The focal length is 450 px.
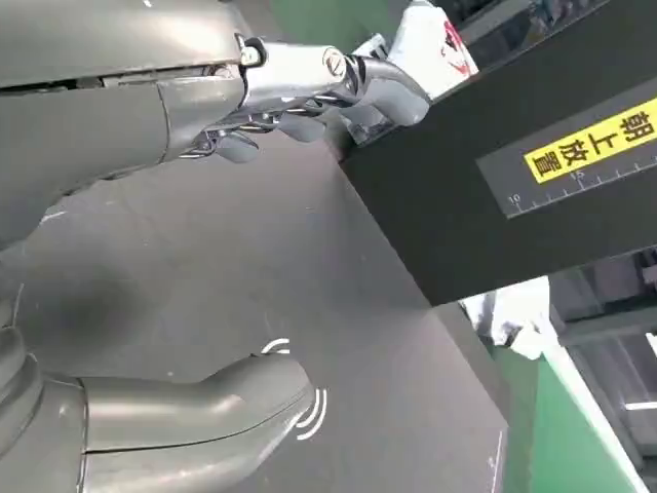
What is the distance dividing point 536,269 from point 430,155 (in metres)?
0.104

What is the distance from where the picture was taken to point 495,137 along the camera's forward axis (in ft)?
0.906

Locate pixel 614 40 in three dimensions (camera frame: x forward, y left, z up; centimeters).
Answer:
(23.1, -14.2, 10.3)

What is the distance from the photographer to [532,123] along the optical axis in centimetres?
26.4

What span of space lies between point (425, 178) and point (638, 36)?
130 millimetres

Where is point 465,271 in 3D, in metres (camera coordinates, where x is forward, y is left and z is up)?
(0.329, -0.098, -0.018)

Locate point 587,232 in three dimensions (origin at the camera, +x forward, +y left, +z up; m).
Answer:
(0.281, -0.157, 0.008)

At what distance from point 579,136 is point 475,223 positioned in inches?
3.13

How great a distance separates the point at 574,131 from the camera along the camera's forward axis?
0.258 m

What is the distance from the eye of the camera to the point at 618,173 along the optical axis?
259 millimetres

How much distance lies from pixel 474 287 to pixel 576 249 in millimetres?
71

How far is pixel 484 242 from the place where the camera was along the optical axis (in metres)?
0.313

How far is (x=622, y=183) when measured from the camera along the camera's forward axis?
26.0 cm

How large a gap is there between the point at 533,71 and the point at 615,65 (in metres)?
0.037

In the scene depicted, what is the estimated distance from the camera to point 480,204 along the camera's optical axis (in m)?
0.300

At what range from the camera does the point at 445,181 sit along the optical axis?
11.93 inches

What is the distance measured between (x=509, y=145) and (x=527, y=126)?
1.4cm

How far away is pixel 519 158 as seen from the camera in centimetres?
27.6
